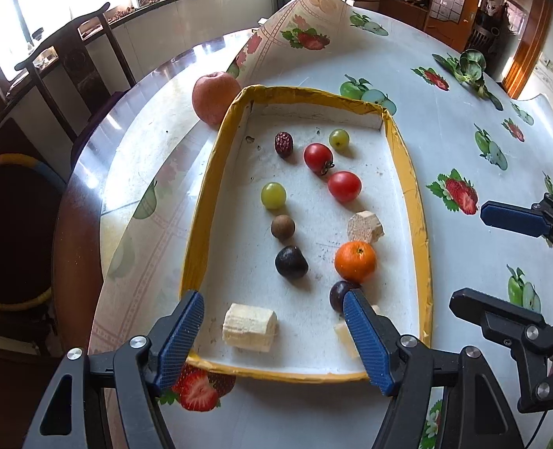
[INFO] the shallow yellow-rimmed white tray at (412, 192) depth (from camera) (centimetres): 20.4
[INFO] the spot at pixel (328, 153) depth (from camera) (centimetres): 23.4
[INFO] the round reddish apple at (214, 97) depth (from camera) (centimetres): 25.8
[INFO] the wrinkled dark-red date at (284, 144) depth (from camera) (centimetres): 25.0
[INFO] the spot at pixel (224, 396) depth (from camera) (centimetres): 16.1
